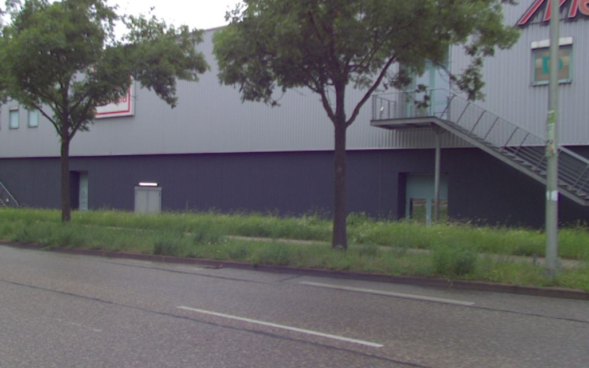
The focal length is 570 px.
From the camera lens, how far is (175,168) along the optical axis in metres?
33.8

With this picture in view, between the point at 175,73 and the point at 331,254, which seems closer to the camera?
the point at 331,254

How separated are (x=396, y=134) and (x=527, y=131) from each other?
20.4 ft

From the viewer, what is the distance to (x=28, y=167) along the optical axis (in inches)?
1651

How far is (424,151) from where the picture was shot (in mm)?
26083

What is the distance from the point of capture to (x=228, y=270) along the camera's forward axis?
12292 millimetres

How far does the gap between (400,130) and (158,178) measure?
15.7m

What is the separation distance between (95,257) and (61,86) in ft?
21.2

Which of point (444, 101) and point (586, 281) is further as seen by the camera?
point (444, 101)

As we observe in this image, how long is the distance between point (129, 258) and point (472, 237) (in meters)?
8.77

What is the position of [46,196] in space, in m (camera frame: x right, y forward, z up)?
(-18.56, 40.75, -0.91)

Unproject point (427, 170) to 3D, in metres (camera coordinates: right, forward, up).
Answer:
(5.67, 26.00, 0.57)

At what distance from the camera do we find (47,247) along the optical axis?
15822mm

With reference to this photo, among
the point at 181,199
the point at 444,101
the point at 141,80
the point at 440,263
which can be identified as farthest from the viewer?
the point at 181,199

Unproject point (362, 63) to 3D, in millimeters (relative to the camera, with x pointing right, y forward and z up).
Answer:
(1514, 13437, 2676)

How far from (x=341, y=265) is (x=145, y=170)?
25738 millimetres

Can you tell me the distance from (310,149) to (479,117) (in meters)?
7.94

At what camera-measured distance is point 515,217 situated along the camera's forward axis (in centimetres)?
2414

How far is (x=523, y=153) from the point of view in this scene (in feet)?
78.8

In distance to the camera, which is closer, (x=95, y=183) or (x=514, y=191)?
(x=514, y=191)

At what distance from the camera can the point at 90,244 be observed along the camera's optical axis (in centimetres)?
1549

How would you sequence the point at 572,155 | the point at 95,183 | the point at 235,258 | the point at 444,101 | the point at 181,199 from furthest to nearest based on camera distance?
the point at 95,183
the point at 181,199
the point at 444,101
the point at 572,155
the point at 235,258

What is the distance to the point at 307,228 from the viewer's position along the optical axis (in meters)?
19.1
